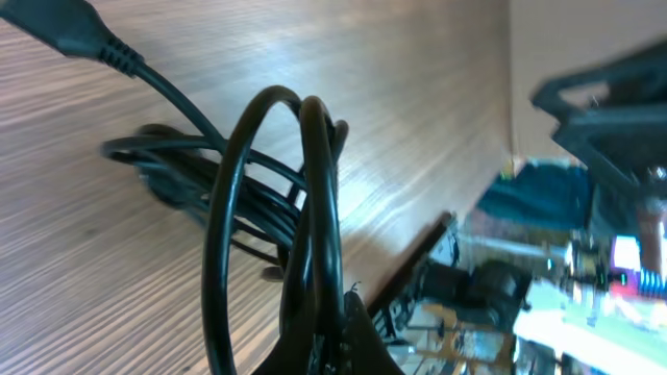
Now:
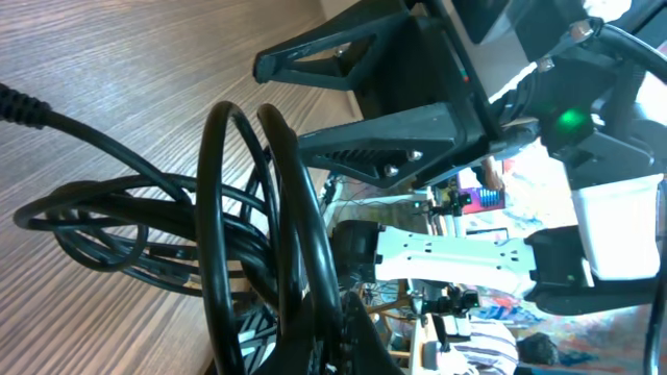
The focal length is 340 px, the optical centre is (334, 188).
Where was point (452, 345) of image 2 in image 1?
out of view
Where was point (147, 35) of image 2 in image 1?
[366, 49]
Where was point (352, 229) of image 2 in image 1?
[502, 270]
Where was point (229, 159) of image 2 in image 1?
[396, 170]
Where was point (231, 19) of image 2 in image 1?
[431, 41]
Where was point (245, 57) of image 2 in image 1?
[432, 78]
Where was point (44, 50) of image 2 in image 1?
[299, 53]
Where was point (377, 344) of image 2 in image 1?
on the gripper
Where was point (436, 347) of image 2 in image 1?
out of view
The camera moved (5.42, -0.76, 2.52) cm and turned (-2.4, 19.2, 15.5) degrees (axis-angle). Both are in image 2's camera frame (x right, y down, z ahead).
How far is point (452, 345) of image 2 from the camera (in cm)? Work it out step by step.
Match in image 1: out of view, so can't triangulate
Depth: about 161.9 cm
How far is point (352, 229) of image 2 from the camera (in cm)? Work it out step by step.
Match in image 1: (502, 270)
Lens distortion: small
Without the rotation = (502, 270) rotated by (2.4, -19.2, -15.5) degrees = (389, 219)
Shift in x = 389 - 352 = 37 px
Pixels from centre = 389 - 334 = 55 px
Depth = (focal length * move right - pixels from centre * move ahead) / shift = (340 * 5.42 - 55 * 2.52) / 37 = (1842.8 - 138.6) / 37 = 1704.2 / 37 = 46.1 cm
